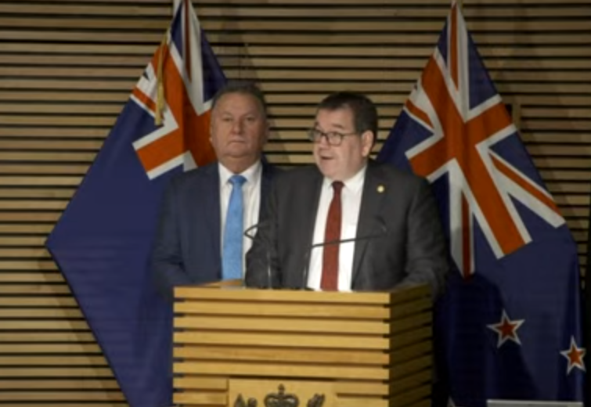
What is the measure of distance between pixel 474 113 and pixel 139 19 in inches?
74.1

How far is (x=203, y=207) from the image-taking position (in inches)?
530

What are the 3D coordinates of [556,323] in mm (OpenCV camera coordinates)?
(1251, 577, 14445)

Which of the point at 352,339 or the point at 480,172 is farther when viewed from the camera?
the point at 480,172

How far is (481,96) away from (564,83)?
747mm

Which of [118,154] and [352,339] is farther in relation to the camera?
[118,154]

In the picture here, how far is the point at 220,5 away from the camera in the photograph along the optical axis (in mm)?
15344

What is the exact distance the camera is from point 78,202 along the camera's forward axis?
1459 centimetres

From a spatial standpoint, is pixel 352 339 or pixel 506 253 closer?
pixel 352 339

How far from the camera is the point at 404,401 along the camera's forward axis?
34.5 feet

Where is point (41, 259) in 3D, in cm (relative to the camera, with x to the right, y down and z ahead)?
(-129, 28, 1530)

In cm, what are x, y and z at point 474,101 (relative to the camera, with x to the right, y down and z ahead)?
(87, -50, 1460)

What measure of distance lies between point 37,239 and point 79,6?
3.94 ft

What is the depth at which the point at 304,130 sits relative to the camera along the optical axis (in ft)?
50.8

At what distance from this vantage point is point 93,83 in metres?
15.2

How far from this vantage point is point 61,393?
15508 mm

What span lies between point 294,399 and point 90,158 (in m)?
5.24

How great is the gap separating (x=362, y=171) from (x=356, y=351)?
182 cm

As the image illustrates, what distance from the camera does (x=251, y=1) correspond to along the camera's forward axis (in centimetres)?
1534

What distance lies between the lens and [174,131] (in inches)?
573

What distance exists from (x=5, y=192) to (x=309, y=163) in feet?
5.13
